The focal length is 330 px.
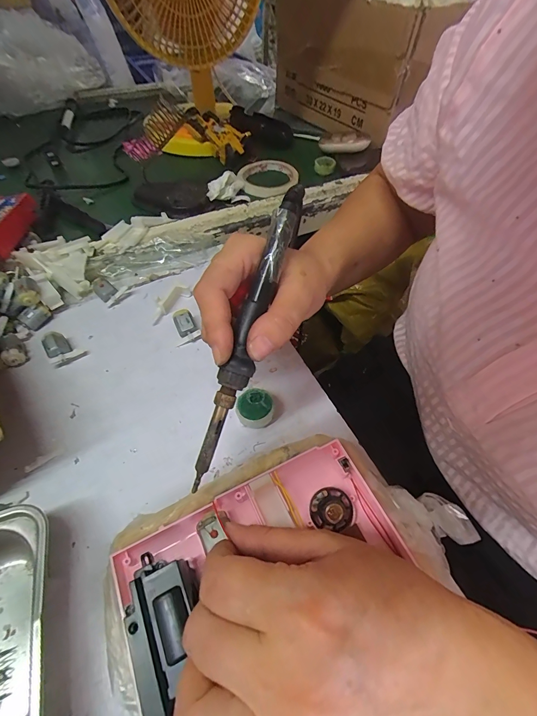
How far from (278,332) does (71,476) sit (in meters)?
0.207

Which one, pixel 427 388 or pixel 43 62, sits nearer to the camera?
pixel 427 388

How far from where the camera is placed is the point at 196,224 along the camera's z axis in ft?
1.394

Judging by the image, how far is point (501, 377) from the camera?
0.189m

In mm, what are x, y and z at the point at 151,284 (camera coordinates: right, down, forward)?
(-138, -87, 385)

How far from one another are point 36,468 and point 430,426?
321mm

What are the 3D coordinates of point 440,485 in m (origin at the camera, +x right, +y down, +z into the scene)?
(0.207, 0.153, 0.391)

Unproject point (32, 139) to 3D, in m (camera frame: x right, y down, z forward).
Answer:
(-0.460, -0.427, 0.635)

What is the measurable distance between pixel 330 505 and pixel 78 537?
0.182 metres

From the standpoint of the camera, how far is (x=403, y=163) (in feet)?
0.905

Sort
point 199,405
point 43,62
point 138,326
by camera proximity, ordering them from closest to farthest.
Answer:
point 199,405 < point 138,326 < point 43,62

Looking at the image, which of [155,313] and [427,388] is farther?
[155,313]

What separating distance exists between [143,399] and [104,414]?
0.114 feet

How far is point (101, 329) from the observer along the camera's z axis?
344mm

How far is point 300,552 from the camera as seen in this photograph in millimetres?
163

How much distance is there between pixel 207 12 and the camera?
17.80 inches

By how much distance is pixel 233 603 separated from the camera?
13.1cm

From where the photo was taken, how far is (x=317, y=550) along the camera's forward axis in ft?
0.530

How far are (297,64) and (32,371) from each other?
68.4 centimetres

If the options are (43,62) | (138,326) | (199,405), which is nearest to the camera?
(199,405)

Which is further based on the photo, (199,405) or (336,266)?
(199,405)

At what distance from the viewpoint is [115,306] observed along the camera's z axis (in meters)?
0.363

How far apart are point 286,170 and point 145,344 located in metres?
0.388
